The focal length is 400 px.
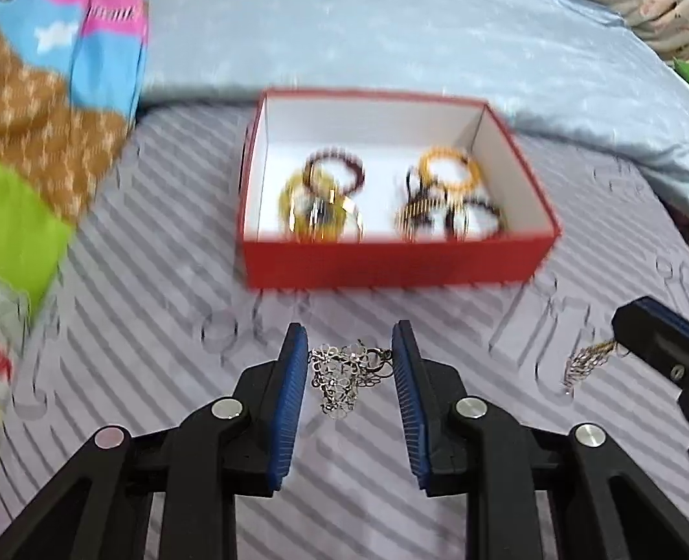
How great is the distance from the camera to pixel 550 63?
0.537 m

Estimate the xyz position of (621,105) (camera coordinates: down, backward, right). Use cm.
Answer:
(-27.3, -49.5, 46.2)

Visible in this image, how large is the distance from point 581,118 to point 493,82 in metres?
0.133

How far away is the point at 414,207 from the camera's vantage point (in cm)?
34.1

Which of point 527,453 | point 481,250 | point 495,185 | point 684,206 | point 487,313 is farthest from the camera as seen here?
point 684,206

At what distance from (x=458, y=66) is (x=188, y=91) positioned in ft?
1.165

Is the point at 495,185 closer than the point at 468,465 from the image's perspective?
No

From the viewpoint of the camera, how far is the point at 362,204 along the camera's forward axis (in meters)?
0.349

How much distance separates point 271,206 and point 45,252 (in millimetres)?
217

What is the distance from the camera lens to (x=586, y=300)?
308 millimetres

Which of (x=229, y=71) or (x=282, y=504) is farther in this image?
(x=229, y=71)

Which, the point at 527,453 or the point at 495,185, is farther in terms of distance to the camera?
the point at 495,185

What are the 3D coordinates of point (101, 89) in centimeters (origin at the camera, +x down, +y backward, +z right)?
(-21.4, -36.4, -28.9)

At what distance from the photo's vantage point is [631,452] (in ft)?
0.754

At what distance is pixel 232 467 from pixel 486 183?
376 mm

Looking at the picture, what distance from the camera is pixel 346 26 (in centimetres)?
50.9

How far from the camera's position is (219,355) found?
260 mm

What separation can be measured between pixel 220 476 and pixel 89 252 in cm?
30.3

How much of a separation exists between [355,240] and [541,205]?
0.159 meters

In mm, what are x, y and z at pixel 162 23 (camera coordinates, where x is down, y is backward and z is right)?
(-394, -484, -292)

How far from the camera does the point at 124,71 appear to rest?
379 mm

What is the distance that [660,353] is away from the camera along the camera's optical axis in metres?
0.109

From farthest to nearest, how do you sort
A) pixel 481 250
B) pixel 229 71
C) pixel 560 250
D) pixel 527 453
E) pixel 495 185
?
pixel 229 71, pixel 495 185, pixel 560 250, pixel 481 250, pixel 527 453
